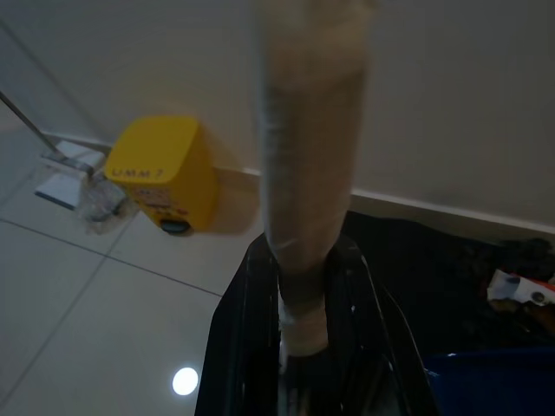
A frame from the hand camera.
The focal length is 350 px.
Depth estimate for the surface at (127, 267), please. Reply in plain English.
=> Seen from the camera, the surface at (127, 267) lies at a depth of 101.0 cm.
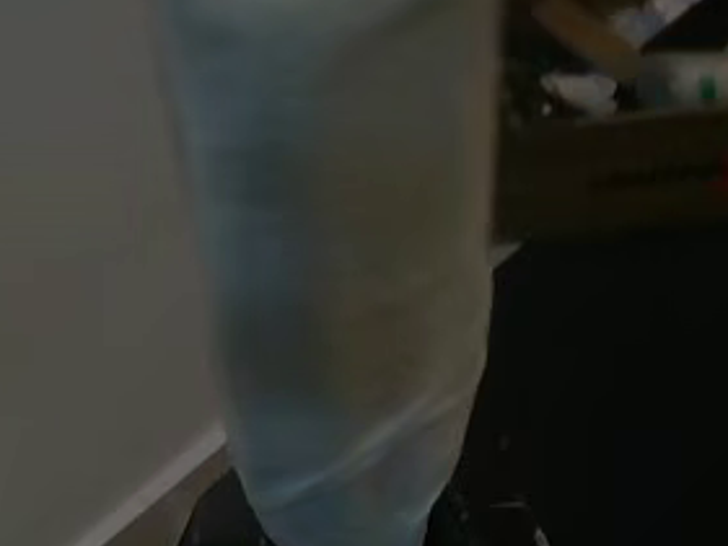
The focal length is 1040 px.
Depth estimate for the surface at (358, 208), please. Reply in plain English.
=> Seen from the camera, the surface at (358, 208) lies at a depth of 6.5 cm.
